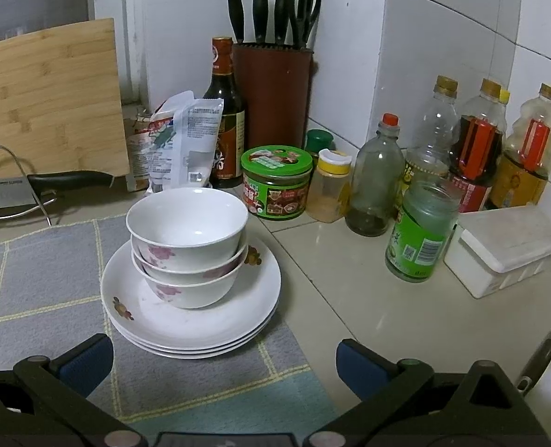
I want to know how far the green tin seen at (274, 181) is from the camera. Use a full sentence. The z-distance from the camera to the green tin seen at (274, 181) is 18.3 inches.
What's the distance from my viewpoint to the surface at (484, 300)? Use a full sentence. The surface at (484, 300) has a depth from the camera of 16.1 inches.
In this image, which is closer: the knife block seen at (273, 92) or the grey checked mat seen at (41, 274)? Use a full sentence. From the camera's viewpoint, the closer of the knife block seen at (273, 92) and the grey checked mat seen at (41, 274) is the grey checked mat.
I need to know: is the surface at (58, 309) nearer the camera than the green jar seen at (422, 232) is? yep
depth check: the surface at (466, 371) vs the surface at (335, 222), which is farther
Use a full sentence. Given the surface at (466, 371) and the surface at (335, 222), the farther one from the lens is the surface at (335, 222).
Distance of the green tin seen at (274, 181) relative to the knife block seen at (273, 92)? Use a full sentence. The distance separating the knife block seen at (273, 92) and the green tin seen at (274, 181) is roughly 6.1 inches.
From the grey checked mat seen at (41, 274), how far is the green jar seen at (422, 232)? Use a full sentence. As the crow flies, the grey checked mat seen at (41, 274) to the green jar seen at (422, 232) is 18.3 inches.
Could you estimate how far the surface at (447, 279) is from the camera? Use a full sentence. From where the picture was taken, the surface at (447, 279) is about 17.2 inches away.
